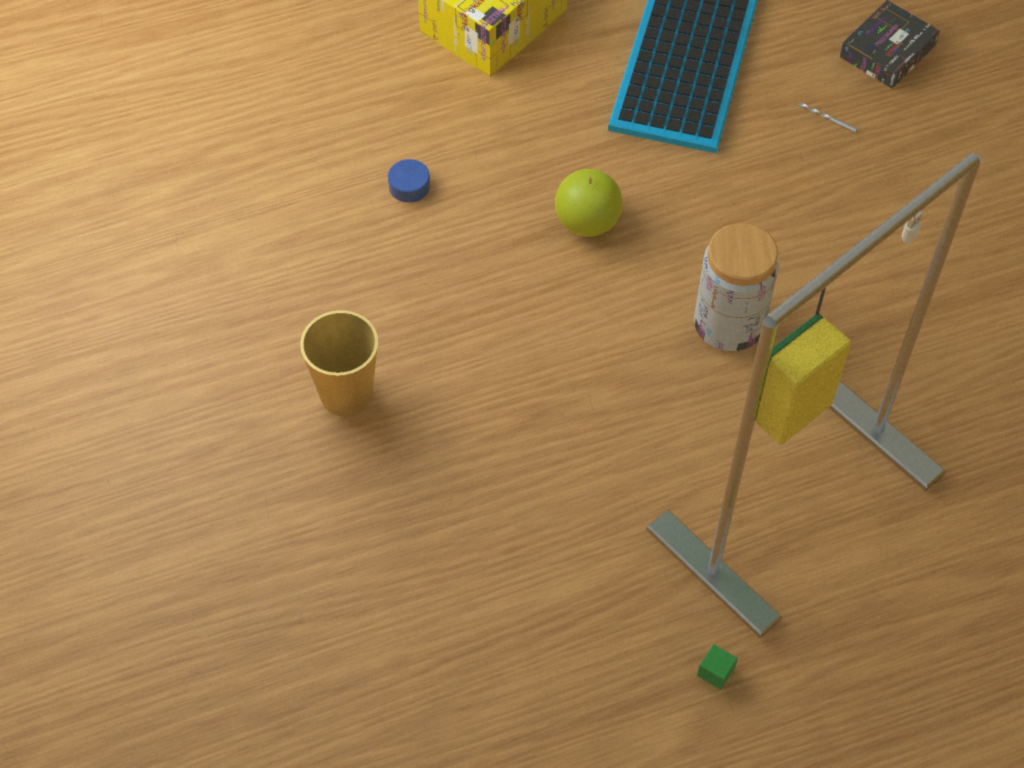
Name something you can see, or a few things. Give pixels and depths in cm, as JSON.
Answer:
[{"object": "cup", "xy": [340, 353], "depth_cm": 185.8}, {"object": "box", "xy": [889, 44], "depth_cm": 210.4}]

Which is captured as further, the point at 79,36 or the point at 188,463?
the point at 79,36

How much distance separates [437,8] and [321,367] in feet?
1.633

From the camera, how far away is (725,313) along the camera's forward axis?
1842 mm

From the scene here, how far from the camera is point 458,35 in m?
2.094

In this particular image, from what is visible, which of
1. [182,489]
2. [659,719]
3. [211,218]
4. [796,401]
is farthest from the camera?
[211,218]

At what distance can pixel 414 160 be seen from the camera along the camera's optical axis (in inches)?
79.30

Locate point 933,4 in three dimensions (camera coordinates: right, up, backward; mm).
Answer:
(520, 468, -2176)

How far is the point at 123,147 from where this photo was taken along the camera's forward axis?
205.1 cm

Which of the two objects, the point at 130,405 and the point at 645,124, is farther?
the point at 645,124

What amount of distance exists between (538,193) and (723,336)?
293 millimetres

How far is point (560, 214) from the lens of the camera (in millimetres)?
1953

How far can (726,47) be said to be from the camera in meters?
2.114

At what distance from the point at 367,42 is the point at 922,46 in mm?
665

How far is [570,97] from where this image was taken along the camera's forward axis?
209.4cm

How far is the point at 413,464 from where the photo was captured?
1.829 m

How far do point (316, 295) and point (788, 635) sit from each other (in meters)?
0.632

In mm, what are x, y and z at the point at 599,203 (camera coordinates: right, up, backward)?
(96, 198, -1932)
